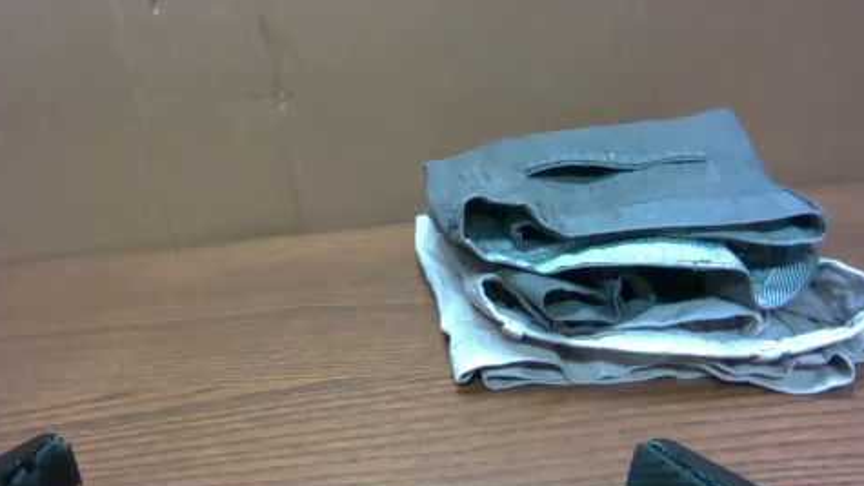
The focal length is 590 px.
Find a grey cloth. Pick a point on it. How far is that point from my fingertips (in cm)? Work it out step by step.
Where the fingertips would meet: at (349, 469), depth ≈ 9.5 cm
Grey cloth: at (548, 193), depth ≈ 41.8 cm
Ahead = object depth − fingertip depth = 41.8 − 9.5 = 32.3 cm
Right of the fingertips ≈ 14.0 cm
Down from the fingertips ≈ -7.6 cm
Distance = √(ahead² + right² + down²) = √(32.3² + 14.0² + (-7.6)²) = 36.0 cm
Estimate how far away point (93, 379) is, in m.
0.453
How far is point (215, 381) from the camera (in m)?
0.431
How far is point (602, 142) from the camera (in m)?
0.481
